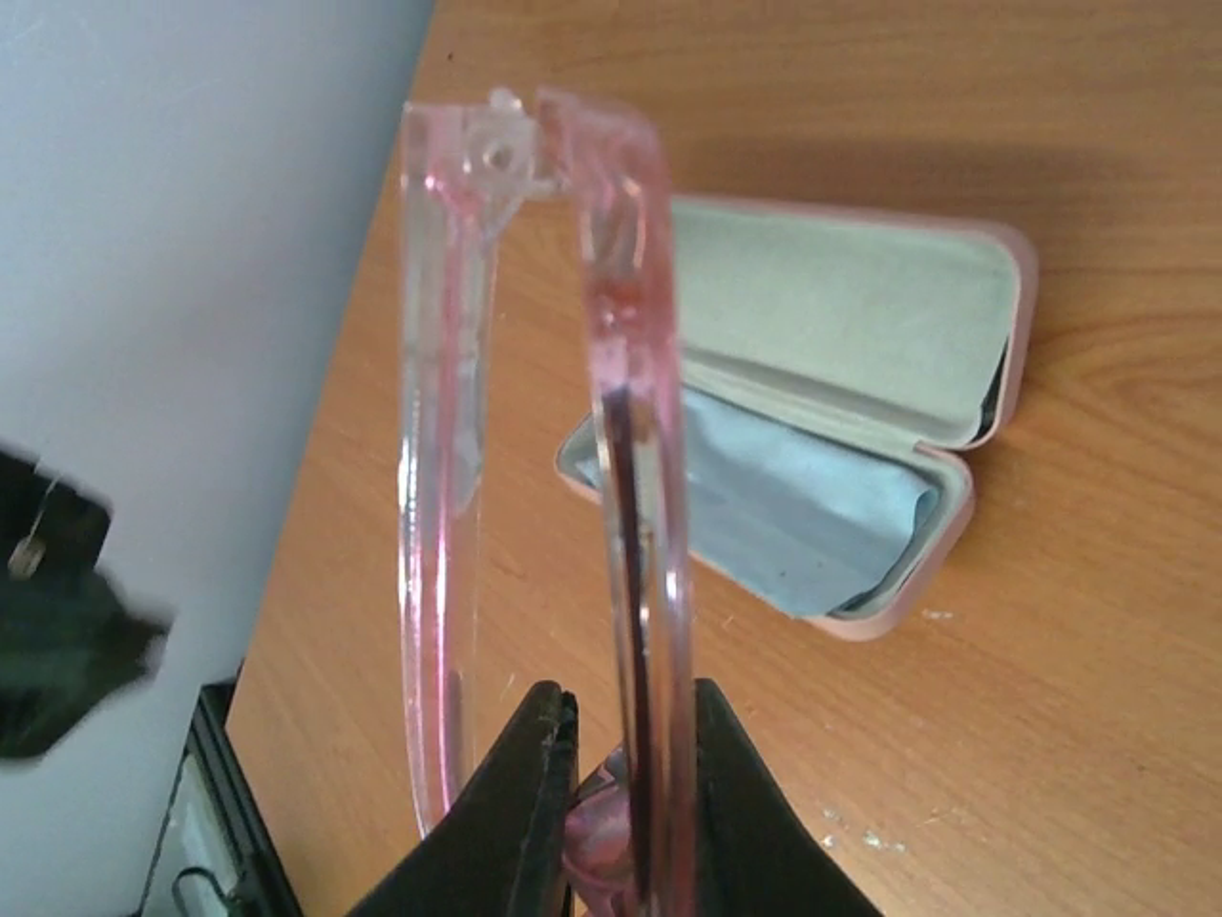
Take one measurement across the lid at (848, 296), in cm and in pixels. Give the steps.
Real size: about 7.3 cm
Edges: (836, 426), (857, 210)
Size in pixels = sqrt((857 - 836)^2 + (426 - 210)^2) = 217 px
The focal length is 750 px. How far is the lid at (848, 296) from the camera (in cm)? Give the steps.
Distance = focal length * real size / size in pixels = 750 * 7.3 / 217 = 25.2 cm
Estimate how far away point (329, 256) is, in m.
0.656
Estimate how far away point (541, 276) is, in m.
0.428
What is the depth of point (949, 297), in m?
0.231
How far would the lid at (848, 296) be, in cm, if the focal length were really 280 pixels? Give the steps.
Distance = focal length * real size / size in pixels = 280 * 7.3 / 217 = 9.4 cm
